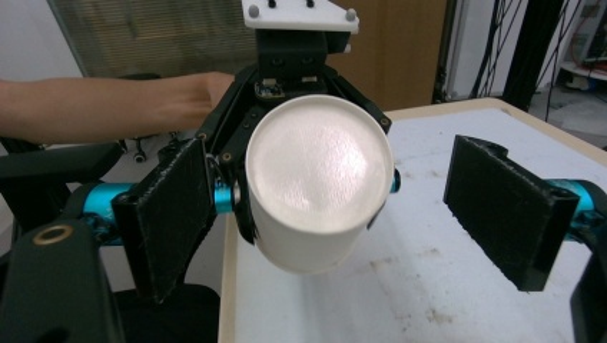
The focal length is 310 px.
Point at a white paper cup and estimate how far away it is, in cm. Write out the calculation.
Pixel: (319, 163)
Opposite edges: (249, 192), (392, 173)
Apparent size = √((392 − 249)² + (192 − 173)²) = 144 px
Actual size ≈ 5.1 cm
Depth = focal length × actual size ÷ apparent size = 310 × 5.1 ÷ 144 = 11.0 cm
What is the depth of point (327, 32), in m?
0.185
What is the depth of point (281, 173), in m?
0.110
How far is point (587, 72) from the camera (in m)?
2.233
